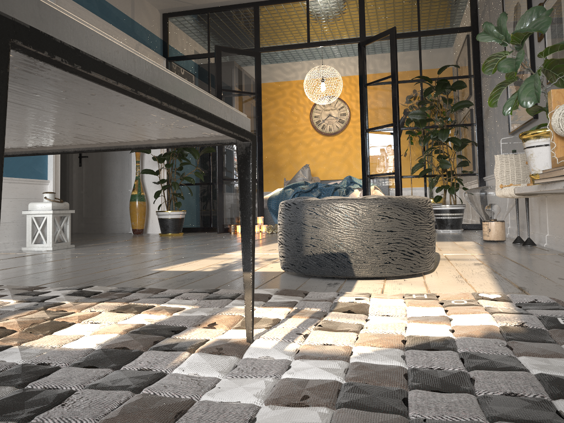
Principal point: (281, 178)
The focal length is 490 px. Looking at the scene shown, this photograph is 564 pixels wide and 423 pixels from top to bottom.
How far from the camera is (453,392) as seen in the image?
76cm

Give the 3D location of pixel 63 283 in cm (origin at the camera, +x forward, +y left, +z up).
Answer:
(209, 94, -45)

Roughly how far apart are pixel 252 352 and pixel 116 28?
5252 millimetres

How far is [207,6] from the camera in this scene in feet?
21.3

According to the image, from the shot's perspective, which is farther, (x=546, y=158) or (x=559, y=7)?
(x=559, y=7)

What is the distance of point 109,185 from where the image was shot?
276 inches

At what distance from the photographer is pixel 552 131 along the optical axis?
2270 mm

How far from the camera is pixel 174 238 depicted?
5.33 metres

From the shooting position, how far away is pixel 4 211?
3.90 m

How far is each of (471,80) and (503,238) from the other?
258 cm

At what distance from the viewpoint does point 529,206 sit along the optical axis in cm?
374

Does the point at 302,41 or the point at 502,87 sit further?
the point at 302,41

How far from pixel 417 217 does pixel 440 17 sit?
4.51 m

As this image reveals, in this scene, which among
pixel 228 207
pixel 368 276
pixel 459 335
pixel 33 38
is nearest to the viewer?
pixel 33 38

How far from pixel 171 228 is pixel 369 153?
2511 mm

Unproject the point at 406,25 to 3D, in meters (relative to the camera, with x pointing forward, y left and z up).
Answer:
(5.91, -1.51, 1.85)

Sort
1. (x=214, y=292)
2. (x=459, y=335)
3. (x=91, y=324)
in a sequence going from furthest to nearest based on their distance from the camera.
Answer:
(x=214, y=292)
(x=91, y=324)
(x=459, y=335)

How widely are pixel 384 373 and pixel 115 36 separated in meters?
5.44

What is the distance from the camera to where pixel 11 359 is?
3.15 feet

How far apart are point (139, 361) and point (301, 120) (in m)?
8.09

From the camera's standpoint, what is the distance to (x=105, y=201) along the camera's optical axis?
7.00 m

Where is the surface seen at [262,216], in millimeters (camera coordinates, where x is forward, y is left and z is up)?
(6187, 241, -489)

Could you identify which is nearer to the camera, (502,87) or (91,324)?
(91,324)
